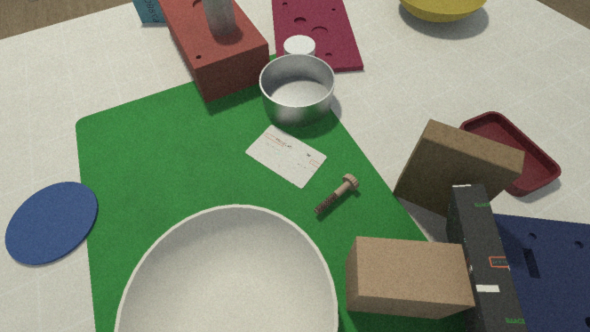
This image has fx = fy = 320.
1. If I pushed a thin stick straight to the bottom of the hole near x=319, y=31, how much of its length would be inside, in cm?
about 0.3 cm
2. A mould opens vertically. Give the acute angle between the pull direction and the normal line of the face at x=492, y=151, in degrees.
about 0 degrees
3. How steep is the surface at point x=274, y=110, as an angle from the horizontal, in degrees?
about 87 degrees
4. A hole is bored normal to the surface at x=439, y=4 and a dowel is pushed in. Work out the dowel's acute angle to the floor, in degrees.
about 90 degrees
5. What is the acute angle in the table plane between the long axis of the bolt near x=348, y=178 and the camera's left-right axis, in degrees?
about 42 degrees
